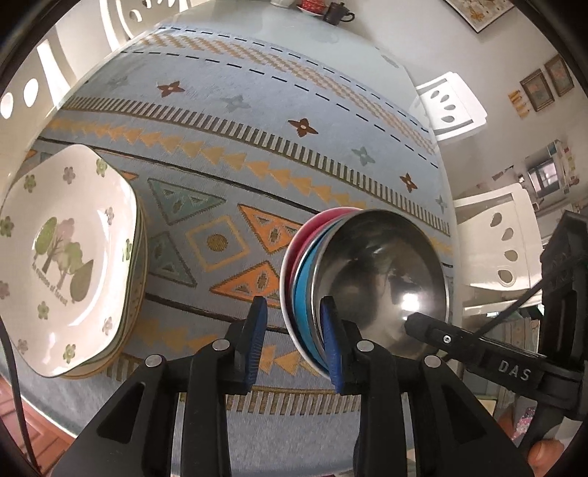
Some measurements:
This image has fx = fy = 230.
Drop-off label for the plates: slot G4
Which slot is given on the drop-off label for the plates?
The plates should go to slot G4.
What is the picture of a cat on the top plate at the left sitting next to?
The top plate at the left shows trees, not a cat.
Say which is more distant from the camera: the pink bowl at pixel (294, 253) or the patterned counter at pixel (228, 147).
the patterned counter
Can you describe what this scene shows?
A black two-fingered gripper reaches over a table covered with a patterned cloth, next to a nested set of bowls standing on edge. A stack of plates with a tree design sits off to the left. White chairs surround the table, and framed pictures hang on the wall.
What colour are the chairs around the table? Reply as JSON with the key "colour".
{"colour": "white"}
